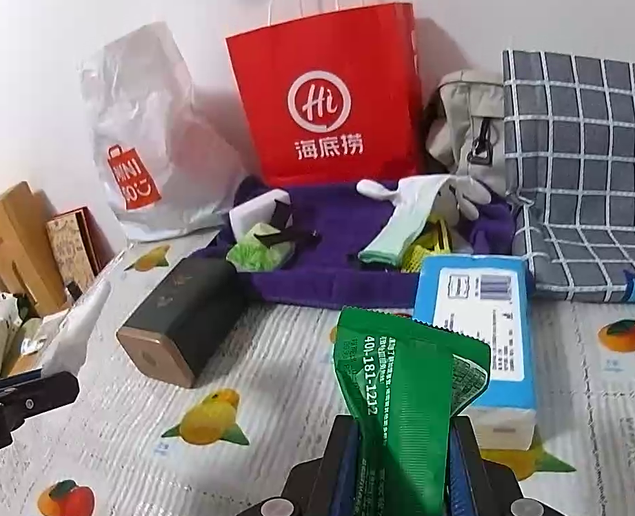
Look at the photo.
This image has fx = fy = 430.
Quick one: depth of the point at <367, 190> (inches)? Approximately 19.3 inches
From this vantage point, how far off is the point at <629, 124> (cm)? Approximately 38.1 centimetres
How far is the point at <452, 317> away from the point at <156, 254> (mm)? Approximately 483 millimetres
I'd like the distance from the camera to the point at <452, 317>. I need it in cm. Approximately 29.3 centimetres
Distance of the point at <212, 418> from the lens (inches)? Approximately 13.5 inches
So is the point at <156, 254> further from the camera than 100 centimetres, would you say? Nope
